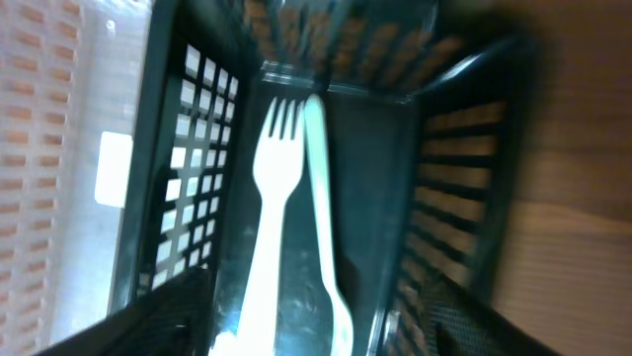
left or right the white fork near x=277, y=166:
Left
axial distance tip to the white utensil near x=314, y=108:
11.6 cm
offset from gripper axis to the white utensil near x=314, y=108:
Right: 0.0 cm and up: 2.9 cm
